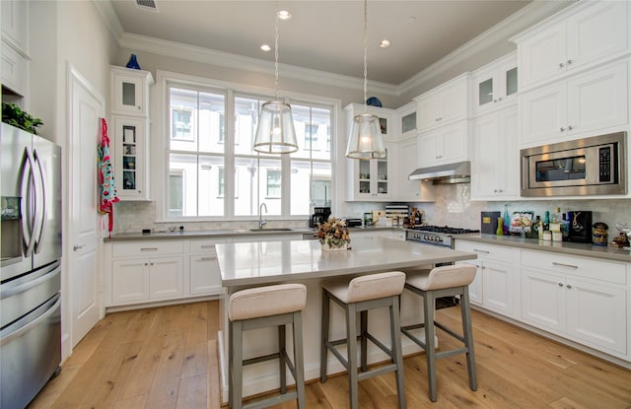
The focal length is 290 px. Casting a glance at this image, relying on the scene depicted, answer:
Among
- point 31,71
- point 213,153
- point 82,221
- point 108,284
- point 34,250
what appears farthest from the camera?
point 213,153

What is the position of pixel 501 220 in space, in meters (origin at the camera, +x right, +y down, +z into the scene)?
(2.21, 0.19, 3.42)

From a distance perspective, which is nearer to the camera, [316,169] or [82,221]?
[82,221]

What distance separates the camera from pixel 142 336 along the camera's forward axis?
107 inches

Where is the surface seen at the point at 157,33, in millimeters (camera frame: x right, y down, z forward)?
(-1983, -2150, 3611)

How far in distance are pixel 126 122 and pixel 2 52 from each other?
152cm

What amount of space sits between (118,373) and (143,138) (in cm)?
256

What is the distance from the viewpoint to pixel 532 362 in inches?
88.9

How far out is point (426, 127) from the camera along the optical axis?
13.8ft

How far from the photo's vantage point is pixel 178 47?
387 cm

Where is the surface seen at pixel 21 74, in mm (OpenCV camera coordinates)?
(-2182, -965, 2137)

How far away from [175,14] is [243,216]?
8.51 feet

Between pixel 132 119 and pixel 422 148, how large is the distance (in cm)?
391

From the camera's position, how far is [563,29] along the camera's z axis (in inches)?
102

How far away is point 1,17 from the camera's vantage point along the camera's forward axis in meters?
1.92

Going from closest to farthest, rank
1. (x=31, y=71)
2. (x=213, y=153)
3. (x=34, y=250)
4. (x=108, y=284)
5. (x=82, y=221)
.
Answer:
(x=34, y=250), (x=31, y=71), (x=82, y=221), (x=108, y=284), (x=213, y=153)

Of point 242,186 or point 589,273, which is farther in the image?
point 242,186

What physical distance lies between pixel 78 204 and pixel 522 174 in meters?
4.25

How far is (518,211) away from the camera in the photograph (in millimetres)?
3383

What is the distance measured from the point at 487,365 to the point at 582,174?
5.96ft

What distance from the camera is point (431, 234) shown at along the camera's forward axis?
3697 mm

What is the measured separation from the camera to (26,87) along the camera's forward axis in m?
2.18

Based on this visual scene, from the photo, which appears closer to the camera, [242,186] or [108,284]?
[108,284]
